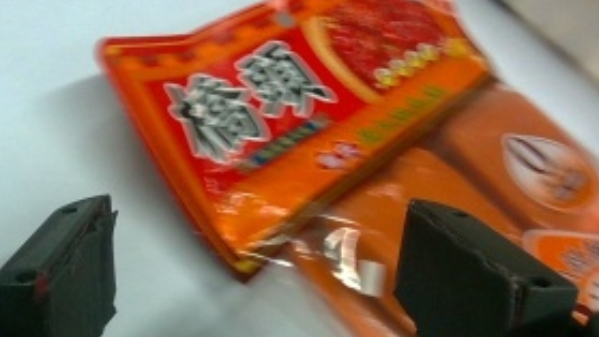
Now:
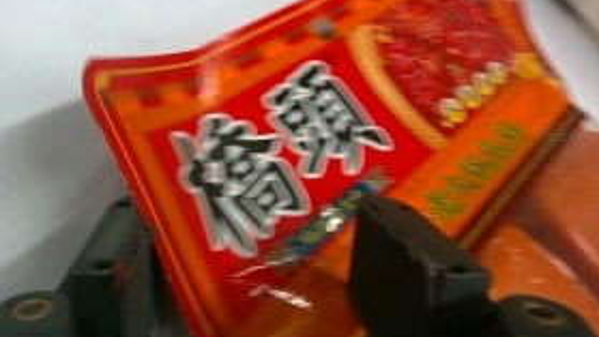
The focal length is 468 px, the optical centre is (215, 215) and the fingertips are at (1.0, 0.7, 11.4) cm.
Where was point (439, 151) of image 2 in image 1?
[371, 104]
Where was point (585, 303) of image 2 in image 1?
[474, 200]
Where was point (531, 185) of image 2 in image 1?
[442, 125]
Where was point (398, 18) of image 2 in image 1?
[344, 11]
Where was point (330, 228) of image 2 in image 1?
[283, 150]
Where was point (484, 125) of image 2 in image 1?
[411, 87]
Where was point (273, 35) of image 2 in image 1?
[245, 23]
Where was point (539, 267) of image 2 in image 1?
[439, 175]
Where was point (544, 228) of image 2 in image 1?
[447, 151]
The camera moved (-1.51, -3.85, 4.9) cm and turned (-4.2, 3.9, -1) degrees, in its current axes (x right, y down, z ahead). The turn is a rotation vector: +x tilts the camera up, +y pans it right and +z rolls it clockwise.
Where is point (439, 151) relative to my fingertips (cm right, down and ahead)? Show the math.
In image 1: (371, 104)
Lens distortion: small
With the camera's turn undone = (371, 104) rotated by (4.2, -3.9, 1) degrees = (341, 72)
Disparity in x = 341 - 439 = -98 px
Pixels from centre = 341 - 215 = 126 px
Depth = (focal length * move right - pixels from centre * move ahead) / disparity = (468 * (-1.51) - 126 * 4.9) / (-98) = (-706.68 - 617.4) / (-98) = -1324.08 / (-98) = 13.5 cm
Right of the camera = (x - centre x) * depth / focal length = (439 - 215) * 13.5 / 468 = 6.5 cm
Down from the camera = (y - centre y) * depth / focal length = (151 - 215) * 13.5 / 468 = -1.8 cm
Offset = (right, down, depth) - fingertips = (6.5, -1.8, 13.5) - (1.0, 0.7, 11.4) = (5.5, -2.5, 2.1) cm
If I closed now, would that point be between the fingertips? no
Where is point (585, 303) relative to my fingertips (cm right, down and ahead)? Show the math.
In image 1: (474, 200)
Lens distortion: small
With the camera's turn undone = (474, 200) rotated by (4.2, -3.9, 1) degrees = (435, 171)
Disparity in x = 435 - 585 = -150 px
Pixels from centre = 435 - 215 = 220 px
Depth = (focal length * move right - pixels from centre * move ahead) / disparity = (468 * (-1.51) - 220 * 4.9) / (-150) = (-706.68 - 1078) / (-150) = -1784.68 / (-150) = 11.9 cm
Right of the camera = (x - centre x) * depth / focal length = (585 - 215) * 11.9 / 468 = 9.4 cm
Down from the camera = (y - centre y) * depth / focal length = (303 - 215) * 11.9 / 468 = 2.2 cm
Offset = (right, down, depth) - fingertips = (9.4, 2.2, 11.9) - (1.0, 0.7, 11.4) = (8.4, 1.5, 0.5) cm
If I closed now, would that point be between the fingertips? no
